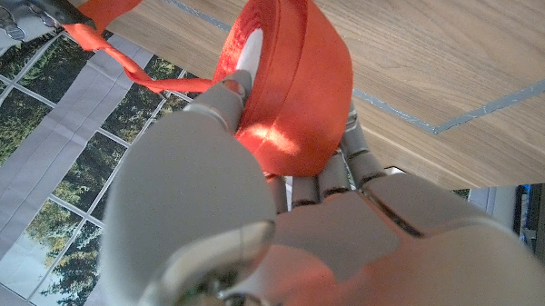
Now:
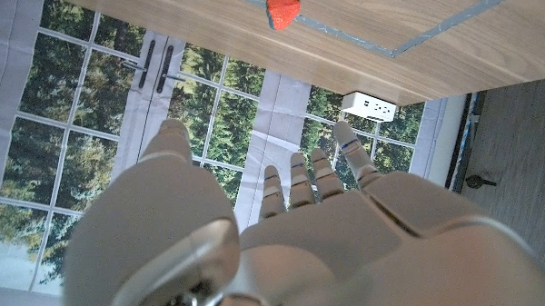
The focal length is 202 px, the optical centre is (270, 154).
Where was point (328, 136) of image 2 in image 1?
hidden
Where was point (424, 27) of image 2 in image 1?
[469, 107]
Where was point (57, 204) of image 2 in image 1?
[93, 213]
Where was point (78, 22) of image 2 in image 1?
[168, 74]
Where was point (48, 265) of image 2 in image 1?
[57, 275]
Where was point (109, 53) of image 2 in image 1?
[182, 98]
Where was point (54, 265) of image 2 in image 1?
[62, 277]
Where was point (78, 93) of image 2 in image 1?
[148, 123]
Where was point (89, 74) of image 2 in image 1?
[162, 110]
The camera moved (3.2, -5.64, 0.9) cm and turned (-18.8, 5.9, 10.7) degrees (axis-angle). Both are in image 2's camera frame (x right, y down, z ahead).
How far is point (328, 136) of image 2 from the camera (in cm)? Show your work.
Same point in image 1: hidden, so can't triangulate
Estimated depth ~ 64.8 cm
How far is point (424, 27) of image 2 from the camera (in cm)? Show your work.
Same point in image 1: (469, 107)
Lens distortion: small, but non-square pixels can throw off triangulation
Estimated depth ~ 29.1 cm
